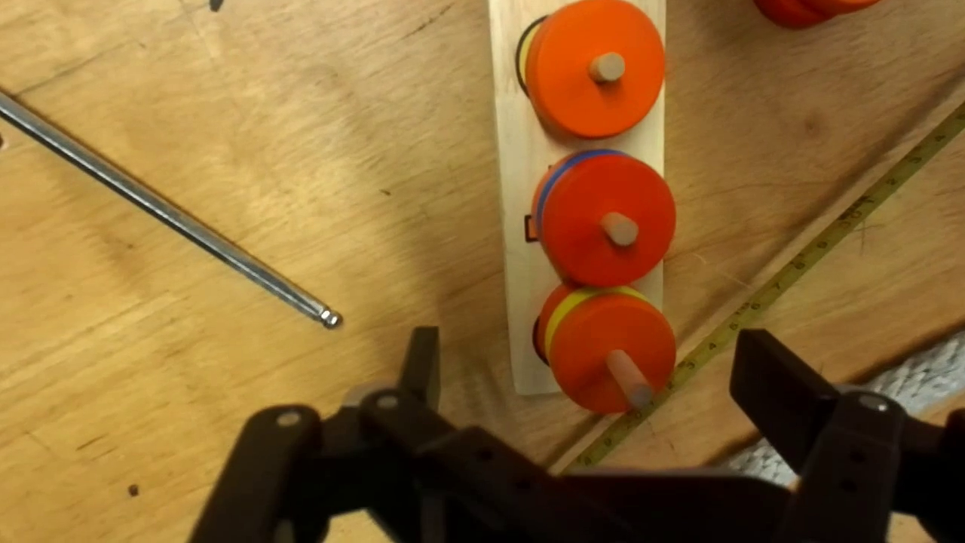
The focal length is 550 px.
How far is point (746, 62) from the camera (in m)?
0.192
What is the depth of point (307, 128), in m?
0.189
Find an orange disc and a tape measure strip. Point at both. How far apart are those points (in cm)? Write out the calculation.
Orange disc: at (595, 340), depth: about 16.0 cm
Tape measure strip: at (783, 286), depth: about 19.2 cm
Gap in the image plane: about 7.3 cm
Depth gap = 19.2 - 16.0 = 3.2 cm
Distance = sqrt(gap in the image plane^2 + depth gap^2) = sqrt(7.3^2 + 3.2^2) = 8.0 cm
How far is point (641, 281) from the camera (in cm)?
18.5
